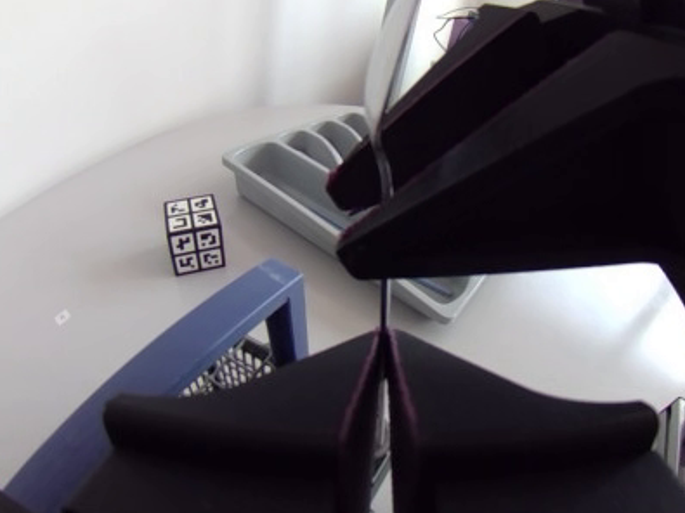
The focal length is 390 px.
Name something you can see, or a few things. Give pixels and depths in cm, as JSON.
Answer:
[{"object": "blue handle", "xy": [193, 364], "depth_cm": 10.9}]

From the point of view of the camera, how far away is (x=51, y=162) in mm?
499

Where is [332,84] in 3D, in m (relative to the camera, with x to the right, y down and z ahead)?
(-0.038, -0.493, 1.052)

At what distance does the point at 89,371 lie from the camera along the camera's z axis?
309 mm

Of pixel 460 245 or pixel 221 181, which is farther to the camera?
pixel 221 181

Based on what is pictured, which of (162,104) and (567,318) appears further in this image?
(162,104)

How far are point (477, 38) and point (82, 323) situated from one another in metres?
0.424

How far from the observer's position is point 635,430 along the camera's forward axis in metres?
0.035

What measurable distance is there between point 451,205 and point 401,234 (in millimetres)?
12

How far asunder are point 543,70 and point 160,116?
72.3 centimetres

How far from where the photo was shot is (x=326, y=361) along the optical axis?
0.249 feet

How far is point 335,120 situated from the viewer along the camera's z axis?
624mm

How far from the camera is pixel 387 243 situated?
3.11 inches

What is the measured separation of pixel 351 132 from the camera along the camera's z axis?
0.612m

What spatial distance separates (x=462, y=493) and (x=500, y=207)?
0.054 meters

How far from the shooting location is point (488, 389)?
55 mm

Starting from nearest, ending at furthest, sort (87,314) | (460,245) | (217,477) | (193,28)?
(217,477) → (460,245) → (87,314) → (193,28)

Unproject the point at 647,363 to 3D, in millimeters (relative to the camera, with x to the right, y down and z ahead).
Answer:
(388, 145, 382)
